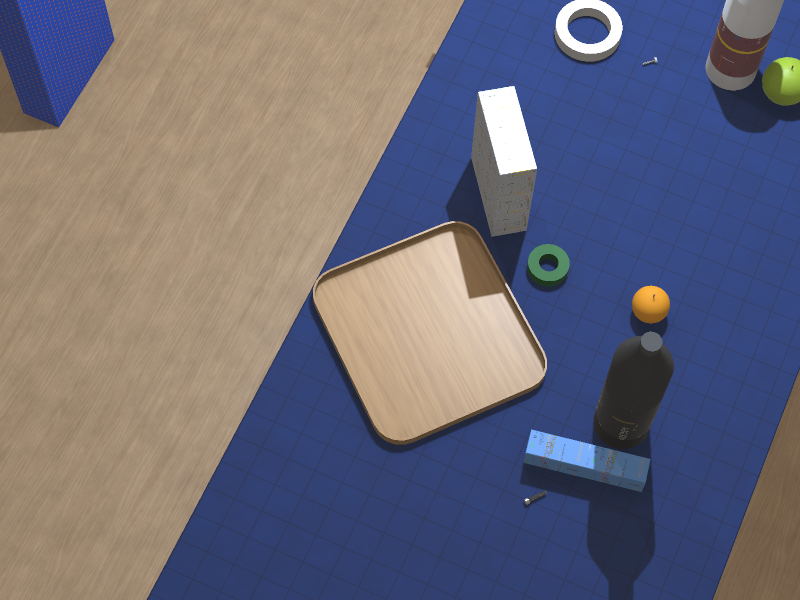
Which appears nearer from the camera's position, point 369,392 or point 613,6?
point 369,392

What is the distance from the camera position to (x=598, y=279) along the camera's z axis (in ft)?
8.74

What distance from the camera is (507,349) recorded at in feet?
8.55

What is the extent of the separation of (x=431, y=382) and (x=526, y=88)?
575mm

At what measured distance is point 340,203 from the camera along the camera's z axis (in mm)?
3565

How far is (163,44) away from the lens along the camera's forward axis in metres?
3.74

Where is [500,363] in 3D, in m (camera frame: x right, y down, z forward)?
(0.159, 0.101, 2.594)

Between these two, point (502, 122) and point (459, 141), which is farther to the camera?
point (459, 141)

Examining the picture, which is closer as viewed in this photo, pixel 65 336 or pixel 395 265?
pixel 395 265

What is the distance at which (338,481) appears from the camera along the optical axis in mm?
2509

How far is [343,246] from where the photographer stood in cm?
268.4

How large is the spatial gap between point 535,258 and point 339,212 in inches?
38.25

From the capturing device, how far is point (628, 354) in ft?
7.60

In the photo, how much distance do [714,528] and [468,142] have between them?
30.22 inches

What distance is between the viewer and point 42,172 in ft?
11.77

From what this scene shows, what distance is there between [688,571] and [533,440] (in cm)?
30.2

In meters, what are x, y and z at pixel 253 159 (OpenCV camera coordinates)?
(-0.323, -0.310, 3.609)
